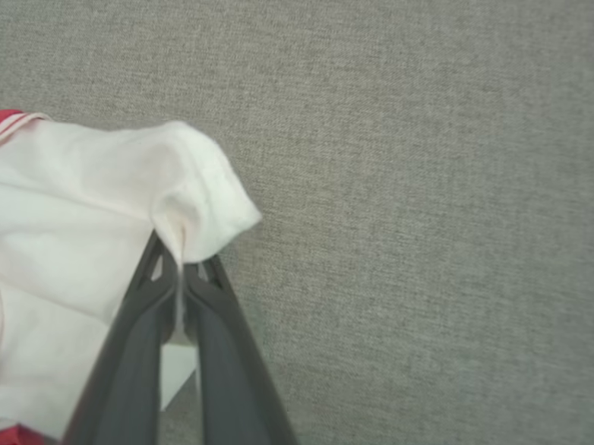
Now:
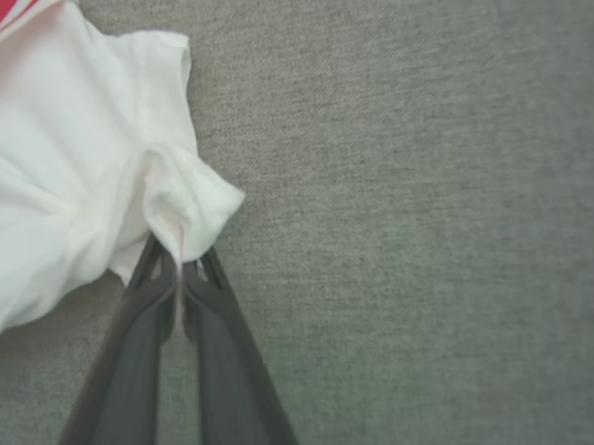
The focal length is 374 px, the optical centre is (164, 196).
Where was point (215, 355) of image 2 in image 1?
on the gripper
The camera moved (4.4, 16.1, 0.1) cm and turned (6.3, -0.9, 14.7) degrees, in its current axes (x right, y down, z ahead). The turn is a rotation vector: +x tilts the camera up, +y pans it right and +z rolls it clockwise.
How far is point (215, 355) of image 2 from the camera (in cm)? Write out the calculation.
Same point in image 1: it moves with the camera, so can't triangulate
Depth by eye ≈ 6.5 cm
